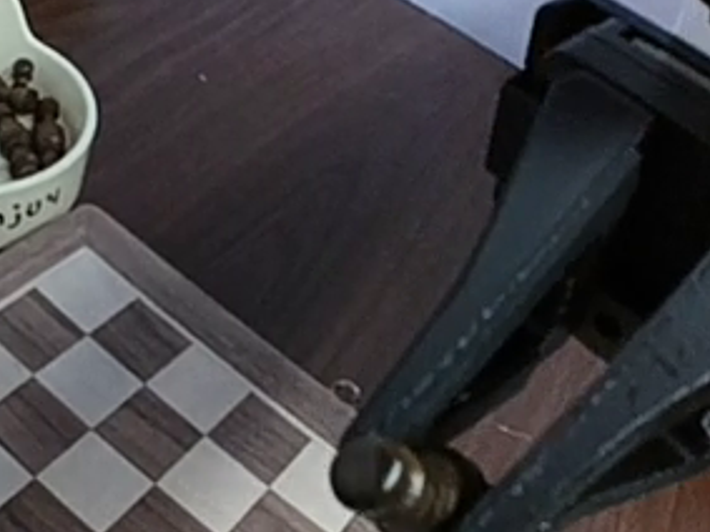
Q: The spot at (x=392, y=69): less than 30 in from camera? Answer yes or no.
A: Yes
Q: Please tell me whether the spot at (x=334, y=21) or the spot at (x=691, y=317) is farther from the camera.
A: spot at (x=334, y=21)
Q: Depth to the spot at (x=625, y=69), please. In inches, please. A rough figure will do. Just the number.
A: 6
